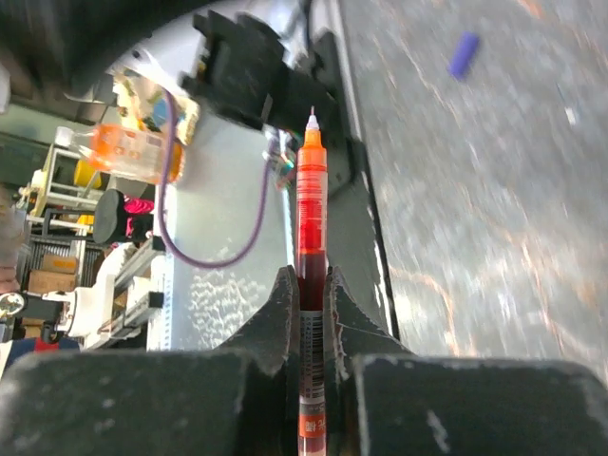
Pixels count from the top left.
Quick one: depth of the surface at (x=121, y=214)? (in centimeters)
232.2 cm

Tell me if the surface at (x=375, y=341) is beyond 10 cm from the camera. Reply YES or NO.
NO

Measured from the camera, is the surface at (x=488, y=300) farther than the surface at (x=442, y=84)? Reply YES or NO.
NO

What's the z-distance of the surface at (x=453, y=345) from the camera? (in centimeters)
27.6 cm

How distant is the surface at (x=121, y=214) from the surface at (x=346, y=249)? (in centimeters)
221.4 cm

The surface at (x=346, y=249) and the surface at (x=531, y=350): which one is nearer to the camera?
The surface at (x=531, y=350)

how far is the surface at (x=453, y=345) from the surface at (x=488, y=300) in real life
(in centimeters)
4.0 cm

